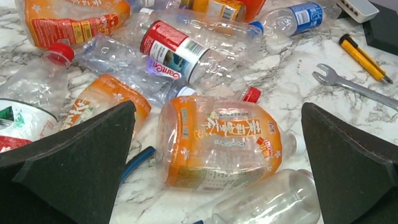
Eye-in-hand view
Prompt: How far must you still advance to be level with the orange-labelled crushed bottle near (x=221, y=141)? Tell me briefly.
Response: The orange-labelled crushed bottle near (x=221, y=141) is 7.0 cm ahead.

